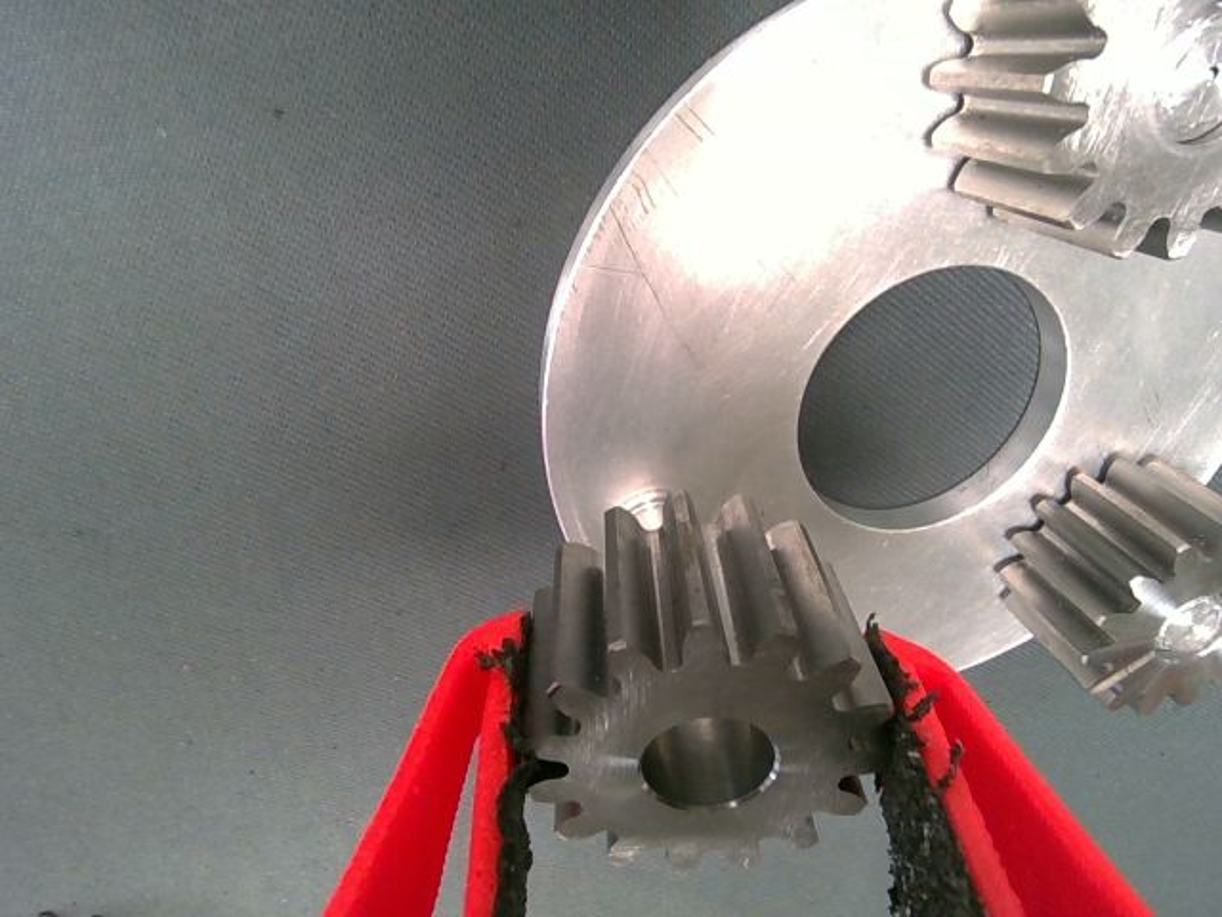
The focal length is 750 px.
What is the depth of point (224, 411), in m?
0.12
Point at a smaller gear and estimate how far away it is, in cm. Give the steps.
Pixel: (1114, 583)
Endpoints: (1111, 463), (1111, 705)
Apparent size = 705 - 463 = 242 px
Physical size: about 4.6 cm
Depth = focal length * physical size / apparent size = 750 * 4.6 / 242 = 14.3 cm
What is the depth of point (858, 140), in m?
0.11
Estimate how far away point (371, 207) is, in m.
0.11
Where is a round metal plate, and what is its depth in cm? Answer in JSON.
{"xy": [778, 195], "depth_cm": 11.2}
